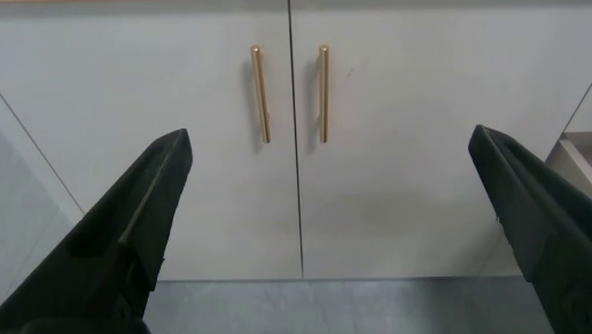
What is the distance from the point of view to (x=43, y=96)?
20.74 inches

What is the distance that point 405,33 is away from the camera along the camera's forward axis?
45.0 cm

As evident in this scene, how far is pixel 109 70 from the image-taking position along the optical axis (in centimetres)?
49.2

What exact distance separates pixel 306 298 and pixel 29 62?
0.80 metres

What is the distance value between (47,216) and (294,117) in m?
0.49

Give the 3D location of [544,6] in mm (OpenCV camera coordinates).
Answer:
(288, -186, 421)

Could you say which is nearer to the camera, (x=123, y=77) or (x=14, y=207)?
(x=123, y=77)

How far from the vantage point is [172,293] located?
1022 mm

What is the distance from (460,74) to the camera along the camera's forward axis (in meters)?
0.49

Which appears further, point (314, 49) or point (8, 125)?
point (8, 125)

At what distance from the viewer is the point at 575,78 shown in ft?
1.64

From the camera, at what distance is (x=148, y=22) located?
0.44 meters

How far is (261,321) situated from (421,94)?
720mm

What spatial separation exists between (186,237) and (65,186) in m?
0.24

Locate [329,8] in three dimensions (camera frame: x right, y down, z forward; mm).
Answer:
(39, -181, 424)

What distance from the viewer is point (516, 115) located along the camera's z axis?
551 mm

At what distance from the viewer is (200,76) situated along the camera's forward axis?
499 millimetres

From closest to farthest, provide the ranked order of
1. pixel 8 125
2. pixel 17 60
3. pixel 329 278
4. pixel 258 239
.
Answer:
1. pixel 17 60
2. pixel 8 125
3. pixel 258 239
4. pixel 329 278

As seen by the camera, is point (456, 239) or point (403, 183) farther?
point (456, 239)

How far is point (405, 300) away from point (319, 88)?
720 mm

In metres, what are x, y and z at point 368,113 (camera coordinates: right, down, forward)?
(0.106, -0.079, 0.546)

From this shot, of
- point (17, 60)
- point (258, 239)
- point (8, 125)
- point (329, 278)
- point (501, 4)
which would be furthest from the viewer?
point (329, 278)

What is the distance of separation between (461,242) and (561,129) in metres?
0.33
